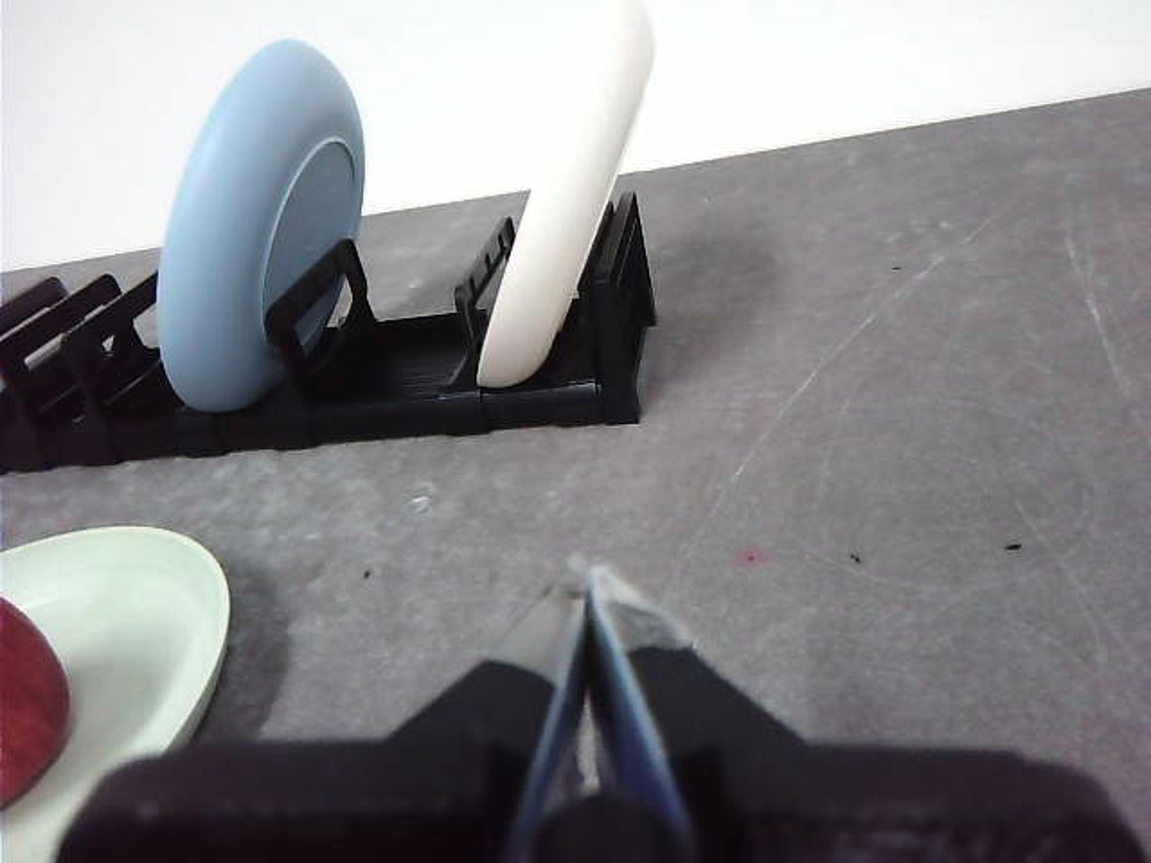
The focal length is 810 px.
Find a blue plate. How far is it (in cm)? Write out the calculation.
Pixel: (254, 252)
Opposite edges: (182, 399), (332, 64)
Size in pixels = √((332 − 182)² + (399 − 64)²) = 367 px
Real size ≈ 18.0 cm
Depth = focal length × real size ÷ size in pixels = 810 × 18.0 ÷ 367 = 39.7 cm
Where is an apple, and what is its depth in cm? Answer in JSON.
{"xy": [22, 711], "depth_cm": 25.7}
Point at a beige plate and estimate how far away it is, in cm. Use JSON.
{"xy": [567, 200], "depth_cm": 31.3}
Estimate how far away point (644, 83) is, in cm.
32.7
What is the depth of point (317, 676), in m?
0.299
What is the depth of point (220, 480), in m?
0.427
